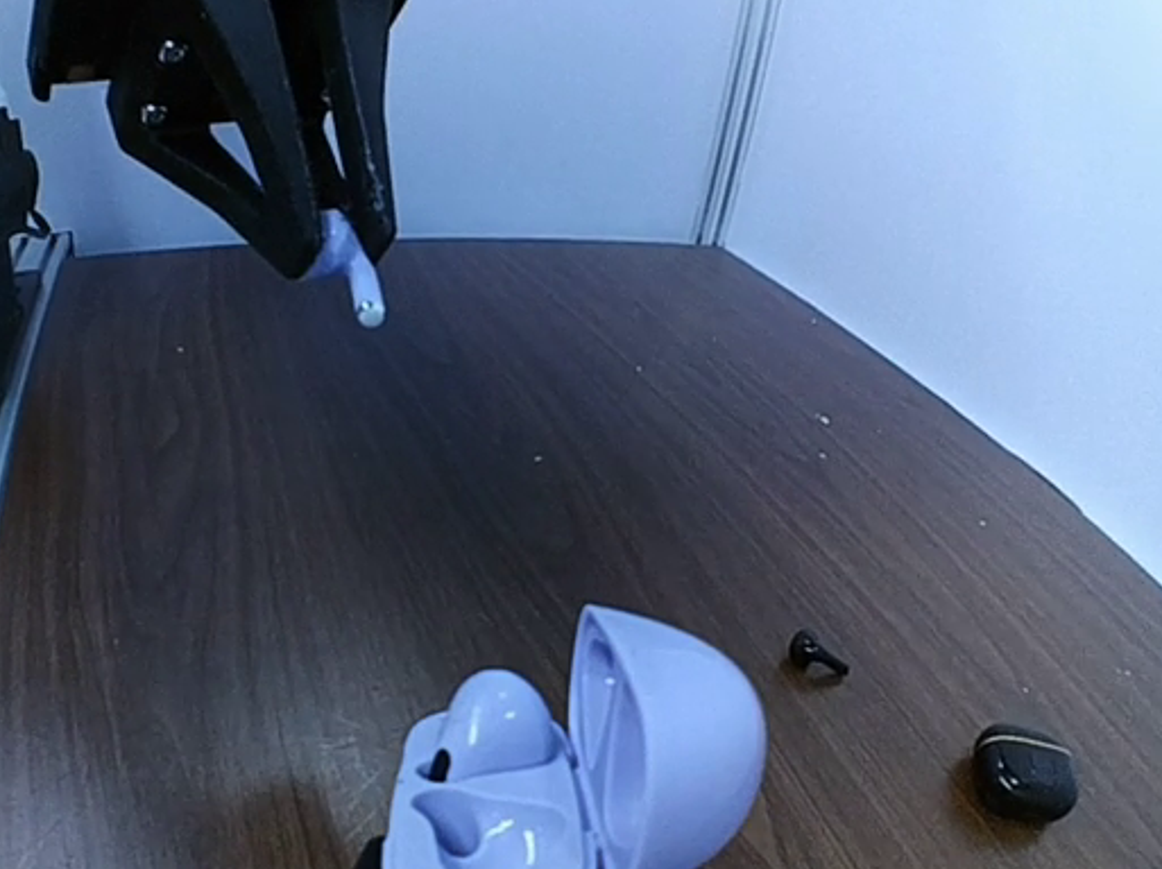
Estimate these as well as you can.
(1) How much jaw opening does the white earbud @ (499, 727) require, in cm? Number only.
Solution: 1.2
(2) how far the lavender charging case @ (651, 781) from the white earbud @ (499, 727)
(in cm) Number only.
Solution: 2.5
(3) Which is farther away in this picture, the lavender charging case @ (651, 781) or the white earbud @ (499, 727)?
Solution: white earbud
